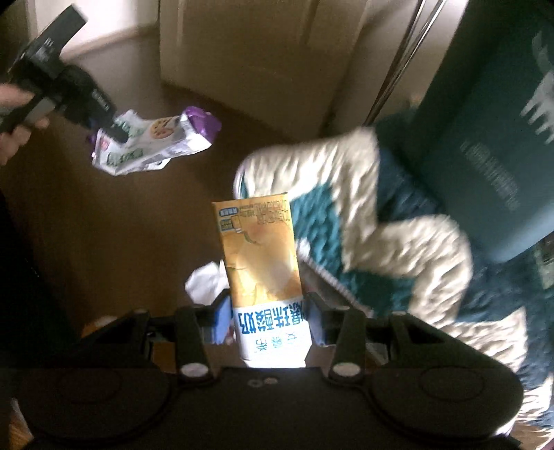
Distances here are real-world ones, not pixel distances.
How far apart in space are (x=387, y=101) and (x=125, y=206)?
2.544 feet

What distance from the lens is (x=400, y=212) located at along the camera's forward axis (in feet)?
0.770

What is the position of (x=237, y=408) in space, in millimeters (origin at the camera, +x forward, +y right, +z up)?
(44, -8, -36)

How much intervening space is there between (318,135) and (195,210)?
1.485ft

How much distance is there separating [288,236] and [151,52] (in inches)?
72.34

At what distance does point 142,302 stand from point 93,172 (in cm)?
50.5

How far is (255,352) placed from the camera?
128 mm

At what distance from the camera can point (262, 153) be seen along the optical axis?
0.315 m

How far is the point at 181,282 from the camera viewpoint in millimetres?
562

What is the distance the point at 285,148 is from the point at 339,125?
2.035 feet

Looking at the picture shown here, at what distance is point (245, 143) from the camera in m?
0.839

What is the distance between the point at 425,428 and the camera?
0.107 feet

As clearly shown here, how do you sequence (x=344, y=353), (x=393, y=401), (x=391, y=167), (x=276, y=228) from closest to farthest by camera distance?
(x=393, y=401), (x=344, y=353), (x=276, y=228), (x=391, y=167)

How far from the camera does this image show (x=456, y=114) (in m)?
0.168

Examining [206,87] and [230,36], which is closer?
[230,36]

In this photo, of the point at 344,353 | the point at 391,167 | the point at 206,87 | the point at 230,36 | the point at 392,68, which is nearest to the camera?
the point at 344,353

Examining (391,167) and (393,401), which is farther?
(391,167)

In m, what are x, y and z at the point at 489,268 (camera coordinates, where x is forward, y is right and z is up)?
(0.207, 0.238, -0.035)

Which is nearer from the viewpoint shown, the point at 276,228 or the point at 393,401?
the point at 393,401

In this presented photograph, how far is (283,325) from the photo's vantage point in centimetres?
13.1

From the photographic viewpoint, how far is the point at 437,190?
0.224 metres

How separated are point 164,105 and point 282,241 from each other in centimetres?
102.6

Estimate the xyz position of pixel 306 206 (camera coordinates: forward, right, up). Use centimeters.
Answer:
(31.2, 4.0, 3.9)
